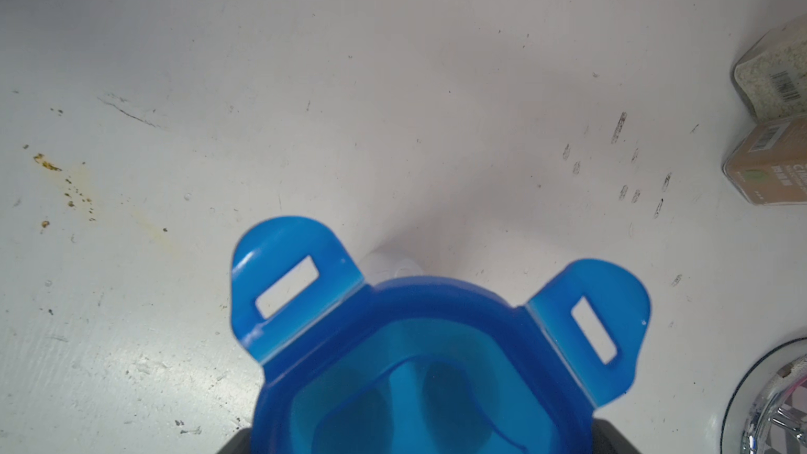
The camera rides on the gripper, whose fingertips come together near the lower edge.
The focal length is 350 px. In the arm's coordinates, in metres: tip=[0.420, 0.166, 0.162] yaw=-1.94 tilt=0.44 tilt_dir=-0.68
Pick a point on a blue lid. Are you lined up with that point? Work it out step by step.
Blue lid: pixel (416, 406)
Going straight down, the gripper lands at: (405, 446)
Gap right in the image ~ 0.002 m
Gap up in the image ~ 0.014 m
Image right, in the arm's axes = (cos(yaw), sin(yaw)) = (cos(-1.94), sin(-1.94)) = (-0.361, -0.933)
Image up, in the arm's axes = (-sin(yaw), cos(yaw)) = (0.933, -0.361)
Move = gap right * image right + gap up * image up = 0.002 * (-0.361, -0.933) + 0.014 * (0.933, -0.361) = (0.012, -0.007) m
Target = tip + move = (0.420, 0.166) + (0.012, -0.007) = (0.432, 0.159) m
Distance to move = sqrt(0.012**2 + (-0.007)**2) = 0.014 m
Lined up (within 0.02 m)? 0.014 < 0.02, so yes
